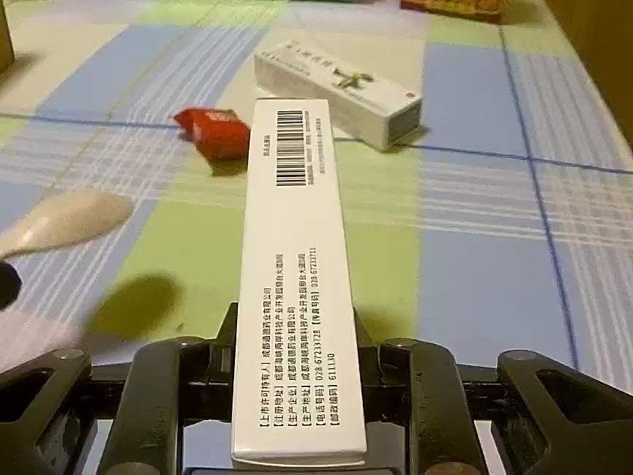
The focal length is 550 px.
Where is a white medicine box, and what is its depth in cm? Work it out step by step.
Pixel: (293, 267)
Opposite edges: (240, 282), (350, 282)
Size in pixels = 350 − 240 = 110 px
Real size ≈ 2.2 cm
Depth = focal length × real size / size in pixels = 550 × 2.2 / 110 = 11.0 cm
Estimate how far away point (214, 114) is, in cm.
34.2
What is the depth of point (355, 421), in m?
0.084
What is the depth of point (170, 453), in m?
0.062
